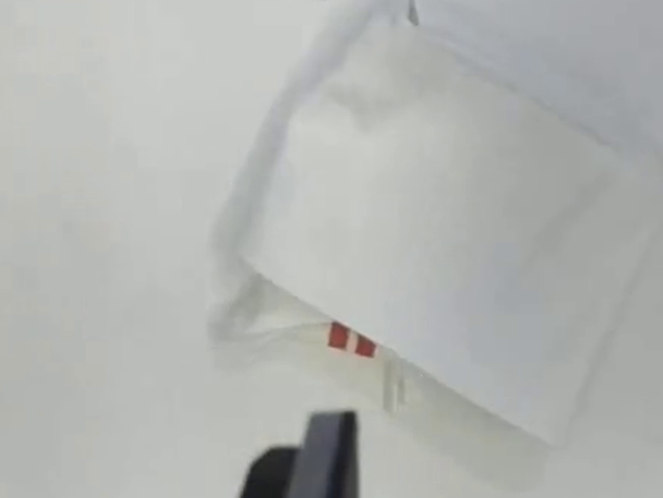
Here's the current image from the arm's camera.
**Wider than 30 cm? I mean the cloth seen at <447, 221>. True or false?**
False

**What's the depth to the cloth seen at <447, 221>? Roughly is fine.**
~51 cm

